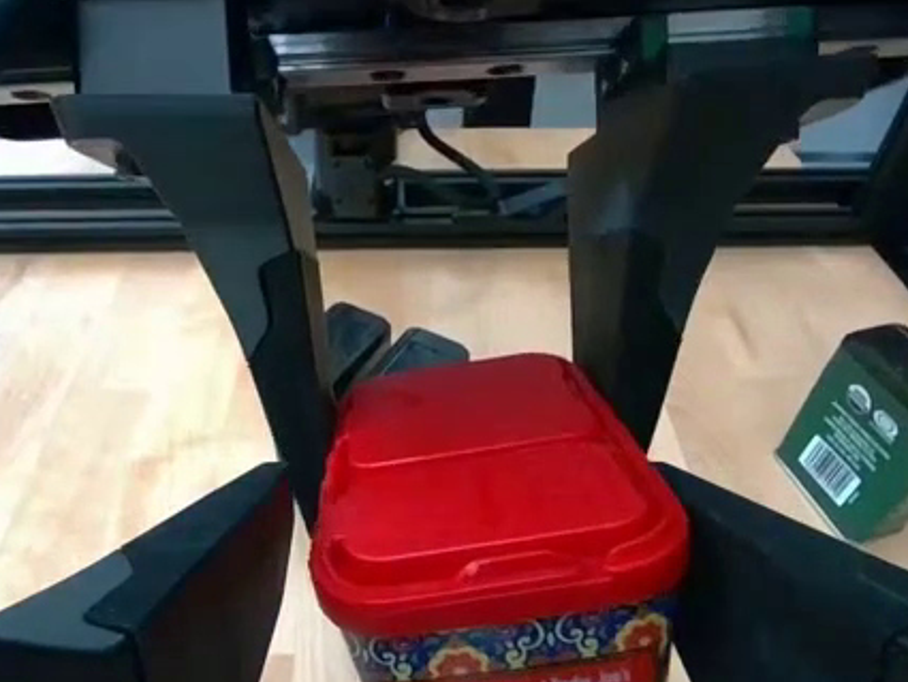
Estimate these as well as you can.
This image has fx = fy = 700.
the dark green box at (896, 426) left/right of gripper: right
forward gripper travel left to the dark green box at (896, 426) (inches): 6.3
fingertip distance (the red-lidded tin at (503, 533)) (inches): 1.1
